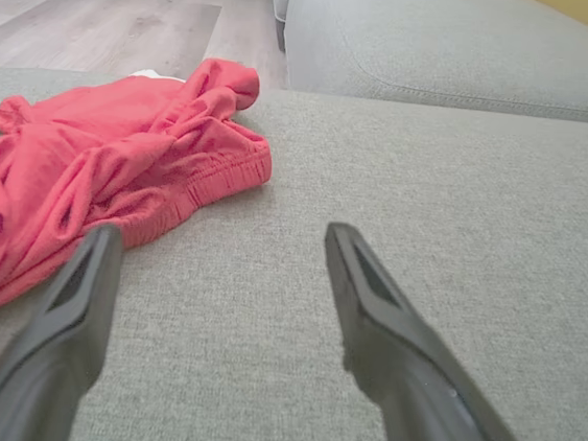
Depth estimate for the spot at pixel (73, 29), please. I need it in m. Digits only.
1.67

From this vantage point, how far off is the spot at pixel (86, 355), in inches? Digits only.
3

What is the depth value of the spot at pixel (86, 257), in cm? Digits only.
9

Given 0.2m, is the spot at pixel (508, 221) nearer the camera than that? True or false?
false

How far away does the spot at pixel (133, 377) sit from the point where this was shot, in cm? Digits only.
18

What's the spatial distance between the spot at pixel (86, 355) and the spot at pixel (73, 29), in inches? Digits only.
74

